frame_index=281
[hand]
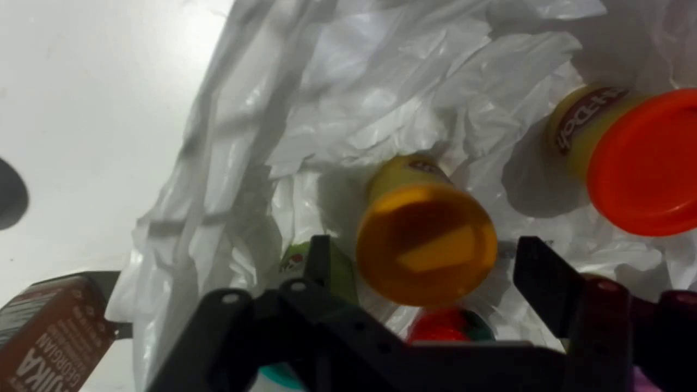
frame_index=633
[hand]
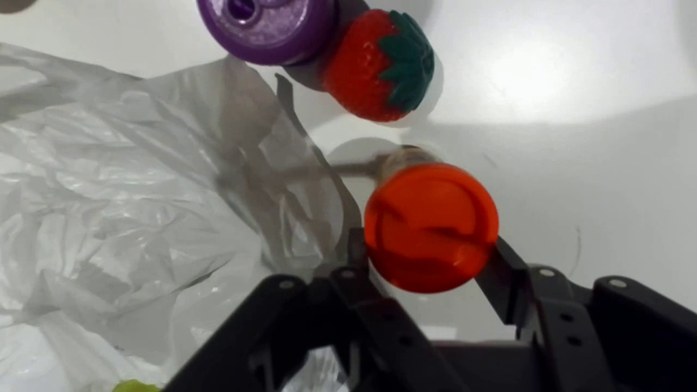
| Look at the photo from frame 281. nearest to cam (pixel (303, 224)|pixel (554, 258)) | pixel (554, 258) |
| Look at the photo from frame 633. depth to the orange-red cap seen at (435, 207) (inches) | 6 |
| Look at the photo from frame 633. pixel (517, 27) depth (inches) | 7 |
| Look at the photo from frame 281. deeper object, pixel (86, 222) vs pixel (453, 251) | pixel (86, 222) |
